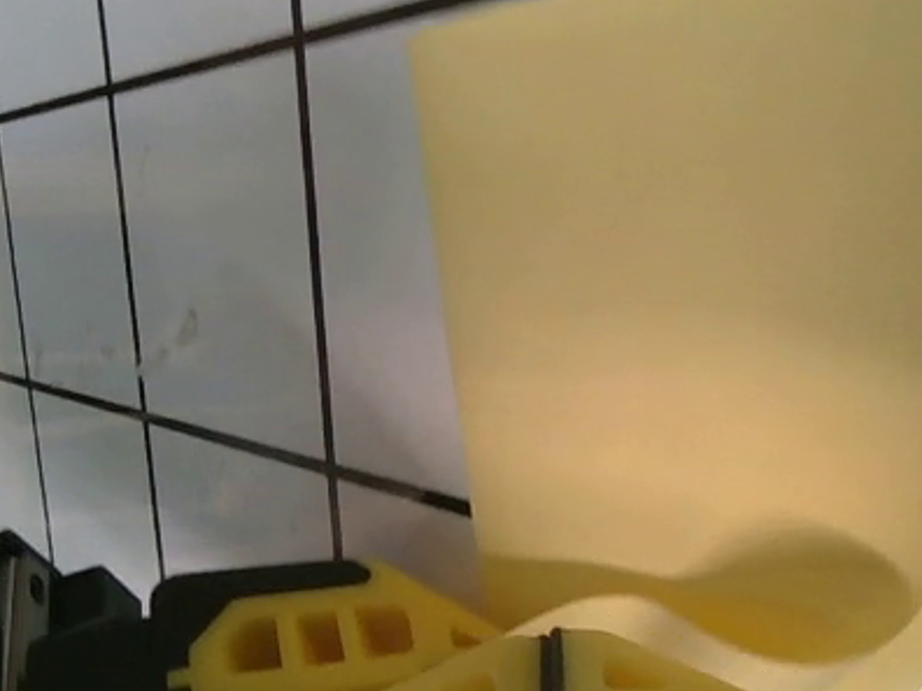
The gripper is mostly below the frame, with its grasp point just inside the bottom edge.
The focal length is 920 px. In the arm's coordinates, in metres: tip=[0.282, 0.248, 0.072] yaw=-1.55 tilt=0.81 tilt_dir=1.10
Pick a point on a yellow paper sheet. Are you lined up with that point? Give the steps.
Yellow paper sheet: pixel (701, 168)
Where the gripper would land if lowered straight down: (824, 539)
Offset right in the image ≈ -0.019 m
Offset up in the image ≈ 0.055 m
Image right, in the arm's axes = (cos(yaw), sin(yaw)) = (cos(-1.55), sin(-1.55)) = (0.021, -1.000)
Image up, in the arm's axes = (-sin(yaw), cos(yaw)) = (1.000, 0.021)
Move = offset right · image right + offset up · image up = -0.019 · (0.021, -1.000) + 0.055 · (1.000, 0.021) = (0.055, 0.020) m
New position = tip + move = (0.282, 0.248) + (0.055, 0.020) = (0.337, 0.268) m
Length of the move = √(0.055² + 0.020²) = 0.059 m
Lined up (within 0.02 m)? 0.059 ≥ 0.02, so no
